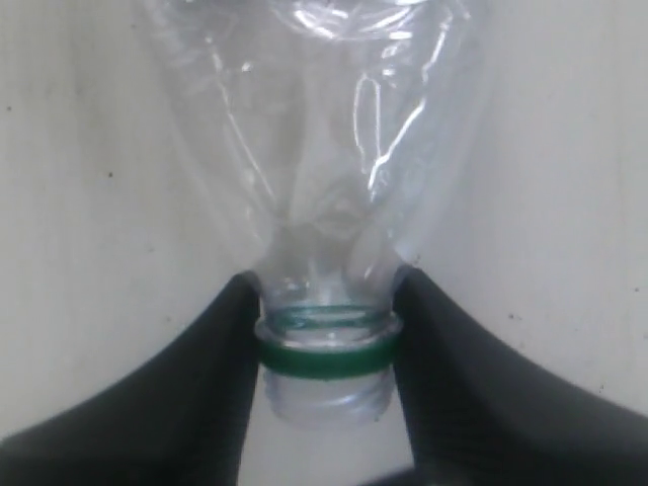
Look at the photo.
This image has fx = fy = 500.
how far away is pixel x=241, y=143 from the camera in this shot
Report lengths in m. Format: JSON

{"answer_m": 0.133}

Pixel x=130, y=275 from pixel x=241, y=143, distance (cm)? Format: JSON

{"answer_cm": 4.7}

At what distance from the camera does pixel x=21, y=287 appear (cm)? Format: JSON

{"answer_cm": 14.2}

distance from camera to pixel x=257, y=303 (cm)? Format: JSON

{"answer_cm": 12.1}

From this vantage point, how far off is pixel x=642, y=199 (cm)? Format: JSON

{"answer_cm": 11.5}

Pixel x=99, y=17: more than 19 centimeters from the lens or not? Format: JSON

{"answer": false}

